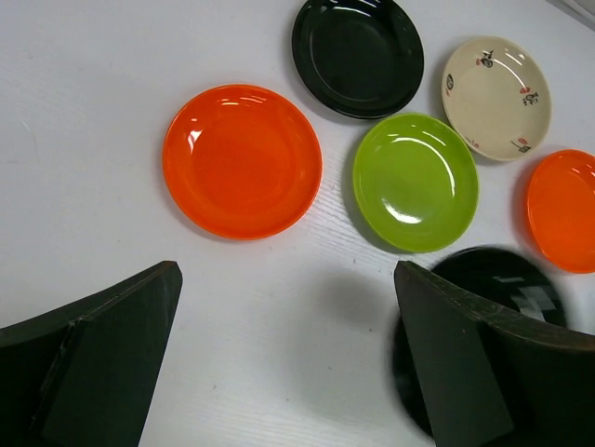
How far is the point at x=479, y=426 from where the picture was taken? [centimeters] 8.2 cm
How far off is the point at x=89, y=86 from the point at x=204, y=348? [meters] 0.264 m
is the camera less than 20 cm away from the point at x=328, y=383 Nope
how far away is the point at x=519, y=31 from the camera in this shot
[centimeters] 45.8 cm
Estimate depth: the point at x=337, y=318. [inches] 14.5 in
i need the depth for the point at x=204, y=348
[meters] 0.336 m
